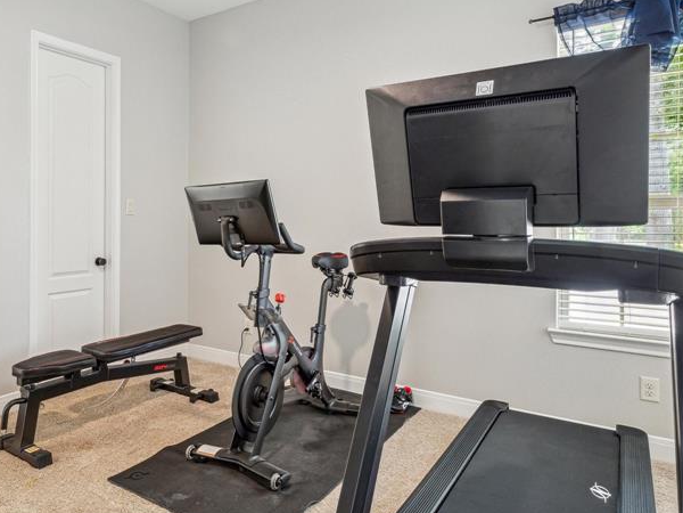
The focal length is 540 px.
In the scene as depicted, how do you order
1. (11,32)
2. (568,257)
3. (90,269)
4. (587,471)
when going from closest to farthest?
(568,257) → (587,471) → (11,32) → (90,269)

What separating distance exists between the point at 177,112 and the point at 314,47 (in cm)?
134

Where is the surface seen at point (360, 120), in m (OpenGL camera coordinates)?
(0.11, 0.94, -3.71)

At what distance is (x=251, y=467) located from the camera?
8.14 feet

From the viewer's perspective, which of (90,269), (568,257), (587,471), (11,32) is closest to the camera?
(568,257)

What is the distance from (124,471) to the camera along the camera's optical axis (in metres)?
2.49

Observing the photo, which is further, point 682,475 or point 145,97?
point 145,97

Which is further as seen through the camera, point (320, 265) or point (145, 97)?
point (145, 97)

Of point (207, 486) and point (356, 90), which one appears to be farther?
point (356, 90)

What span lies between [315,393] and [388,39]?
234 cm

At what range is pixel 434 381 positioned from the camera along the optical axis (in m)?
3.58

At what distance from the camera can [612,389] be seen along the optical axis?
3.11 m

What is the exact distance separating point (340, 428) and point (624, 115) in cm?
253

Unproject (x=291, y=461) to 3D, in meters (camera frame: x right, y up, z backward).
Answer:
(-0.26, -1.00, -2.73)

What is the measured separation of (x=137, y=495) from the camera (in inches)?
90.1

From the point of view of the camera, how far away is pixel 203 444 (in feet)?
9.19

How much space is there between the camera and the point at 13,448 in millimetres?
2541

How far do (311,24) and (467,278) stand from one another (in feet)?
10.4

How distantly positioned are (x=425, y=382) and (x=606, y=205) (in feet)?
8.72

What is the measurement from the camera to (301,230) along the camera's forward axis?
3.99 metres

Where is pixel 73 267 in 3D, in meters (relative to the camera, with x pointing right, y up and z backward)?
(-1.90, -0.08, -3.59)

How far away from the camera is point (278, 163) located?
4055mm

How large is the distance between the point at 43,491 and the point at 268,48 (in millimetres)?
3291
